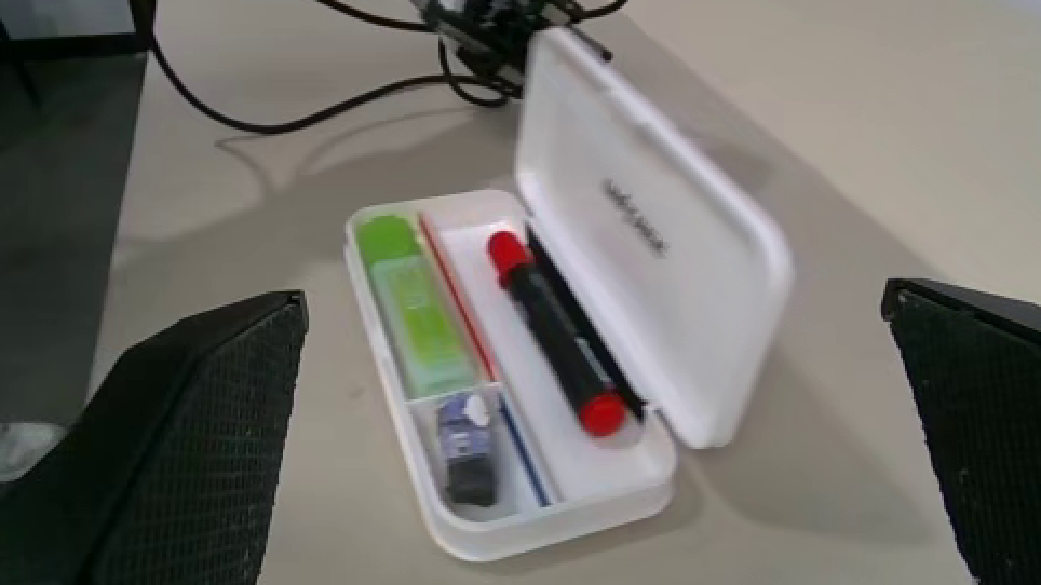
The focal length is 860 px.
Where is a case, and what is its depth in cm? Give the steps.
Location: (668, 257)
Edge pixels: (405, 461), (713, 164)
Size in pixels = √((713 - 405)² + (461 - 164)²) = 428 px
Real size ≈ 14.0 cm
Depth = focal length · real size / size in pixels = 860 · 14.0 / 428 = 28.1 cm
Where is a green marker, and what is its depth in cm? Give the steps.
Location: (435, 359)
Edge pixels: (383, 315), (440, 296)
Size in pixels = √((440 - 383)² + (315 - 296)²) = 60 px
Real size ≈ 2.5 cm
Depth = focal length · real size / size in pixels = 860 · 2.5 / 60 = 35.8 cm
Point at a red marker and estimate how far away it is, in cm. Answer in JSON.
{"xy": [569, 350], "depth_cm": 32.4}
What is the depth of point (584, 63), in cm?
35.0
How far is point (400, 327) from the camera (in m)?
0.34
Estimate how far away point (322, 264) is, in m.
0.39
